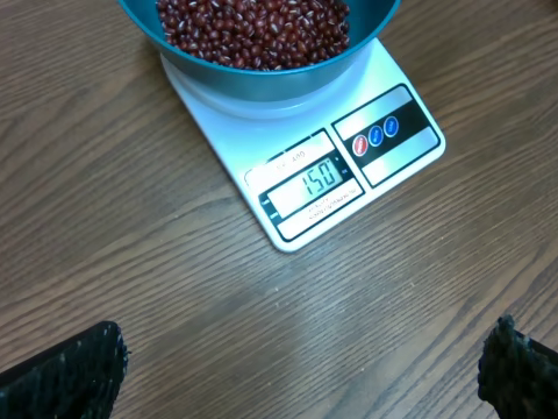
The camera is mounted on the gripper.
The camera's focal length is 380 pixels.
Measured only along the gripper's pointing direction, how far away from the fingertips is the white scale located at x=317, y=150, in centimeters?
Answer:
About 18.8 centimeters along the axis.
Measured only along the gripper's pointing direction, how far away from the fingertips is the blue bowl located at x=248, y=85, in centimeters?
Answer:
About 14.3 centimeters along the axis.
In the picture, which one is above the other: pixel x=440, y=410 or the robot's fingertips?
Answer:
In the picture, the robot's fingertips are above pixel x=440, y=410.
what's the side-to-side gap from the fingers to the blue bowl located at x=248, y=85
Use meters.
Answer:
It's 0.034 meters left.
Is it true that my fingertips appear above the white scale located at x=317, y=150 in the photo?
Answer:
No.
